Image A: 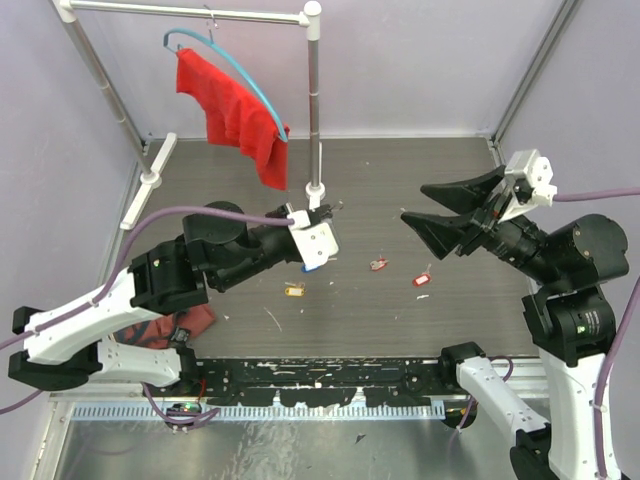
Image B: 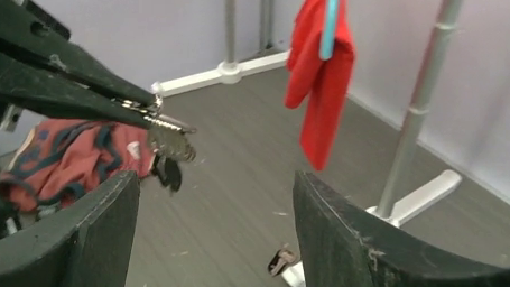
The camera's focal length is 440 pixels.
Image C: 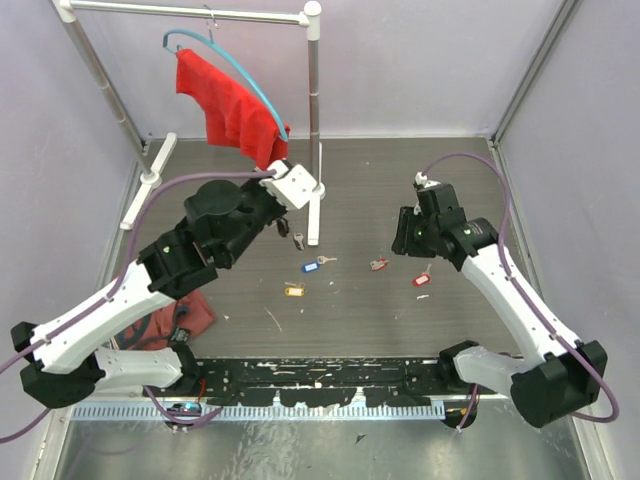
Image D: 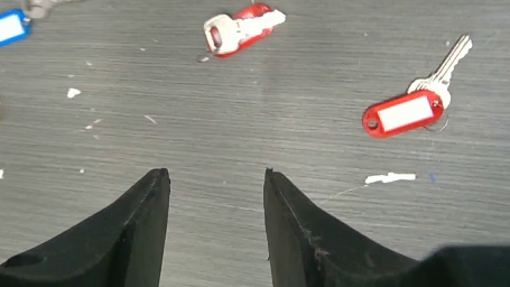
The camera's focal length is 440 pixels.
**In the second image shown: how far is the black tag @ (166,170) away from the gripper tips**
16.8 centimeters

